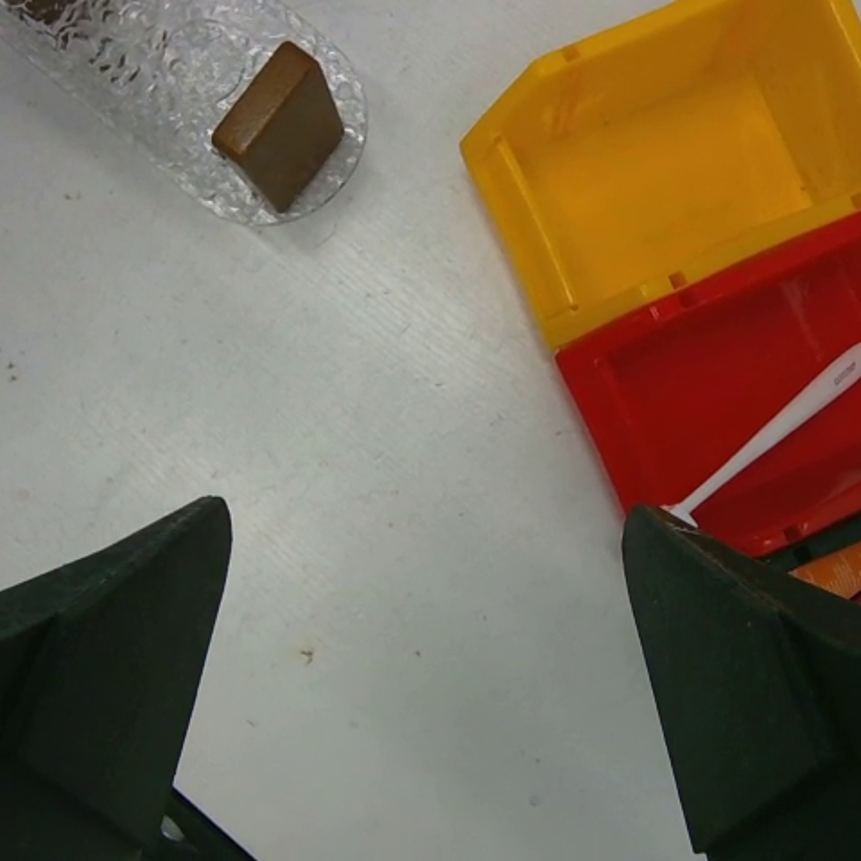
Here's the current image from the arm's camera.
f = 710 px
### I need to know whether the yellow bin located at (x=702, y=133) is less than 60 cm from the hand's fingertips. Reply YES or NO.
YES.

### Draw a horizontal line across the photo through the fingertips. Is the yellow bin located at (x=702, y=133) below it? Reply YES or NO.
NO.

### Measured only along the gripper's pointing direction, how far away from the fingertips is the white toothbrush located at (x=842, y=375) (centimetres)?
Roughly 17.4 cm.

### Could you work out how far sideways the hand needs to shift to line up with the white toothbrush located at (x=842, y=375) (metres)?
Right: 0.213 m.

